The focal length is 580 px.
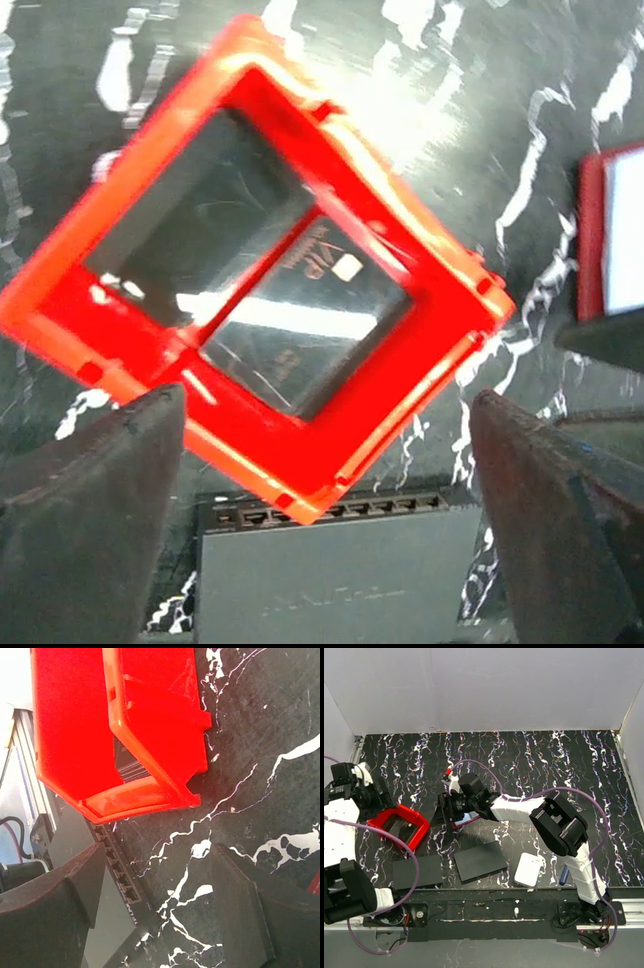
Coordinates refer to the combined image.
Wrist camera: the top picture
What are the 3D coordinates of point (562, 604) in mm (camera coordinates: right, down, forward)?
(37, 44, 87)

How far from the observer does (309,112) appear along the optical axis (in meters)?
0.19

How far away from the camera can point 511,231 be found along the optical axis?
11.98 inches

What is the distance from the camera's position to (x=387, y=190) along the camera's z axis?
0.679 ft

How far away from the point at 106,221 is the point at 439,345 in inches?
6.10

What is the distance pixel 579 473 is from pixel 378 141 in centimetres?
21.1

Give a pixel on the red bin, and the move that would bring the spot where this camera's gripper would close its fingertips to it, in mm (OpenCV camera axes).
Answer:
(44,302), offset (-89, -25, 37)

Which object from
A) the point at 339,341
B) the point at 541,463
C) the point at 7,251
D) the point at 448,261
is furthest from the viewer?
the point at 339,341

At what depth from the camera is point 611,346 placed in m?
0.28

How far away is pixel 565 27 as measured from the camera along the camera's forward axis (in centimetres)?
27.5

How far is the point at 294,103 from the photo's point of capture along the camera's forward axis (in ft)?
0.61

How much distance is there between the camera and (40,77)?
0.22 meters

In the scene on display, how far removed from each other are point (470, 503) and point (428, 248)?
0.589 feet

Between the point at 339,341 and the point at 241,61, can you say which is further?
the point at 339,341

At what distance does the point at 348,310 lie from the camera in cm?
29.3

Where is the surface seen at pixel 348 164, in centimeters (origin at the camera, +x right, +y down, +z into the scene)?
(0.9, -5.5, 20.2)

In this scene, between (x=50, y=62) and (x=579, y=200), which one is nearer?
(x=50, y=62)

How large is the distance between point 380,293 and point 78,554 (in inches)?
8.78
